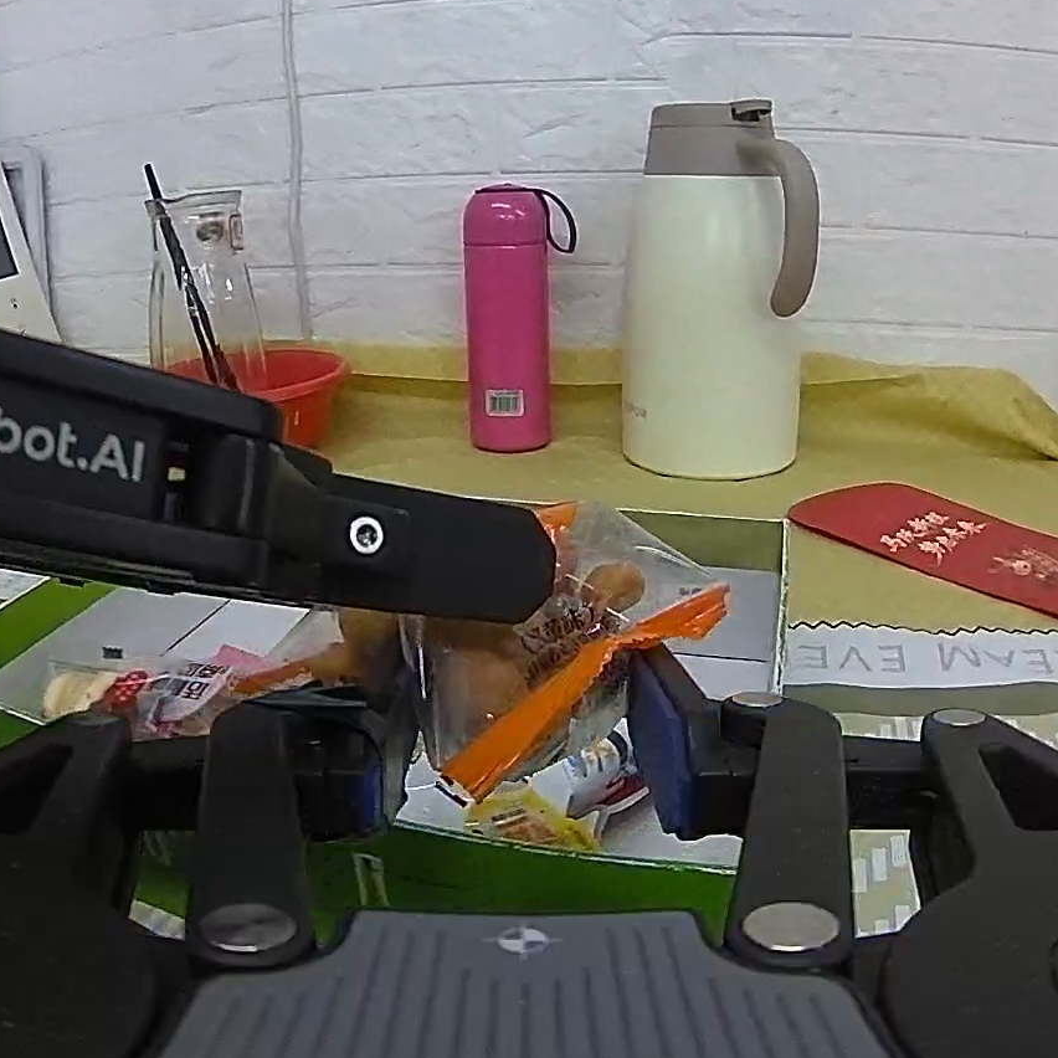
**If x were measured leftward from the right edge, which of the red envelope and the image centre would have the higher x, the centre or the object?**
the centre

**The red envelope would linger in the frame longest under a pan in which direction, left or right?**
right

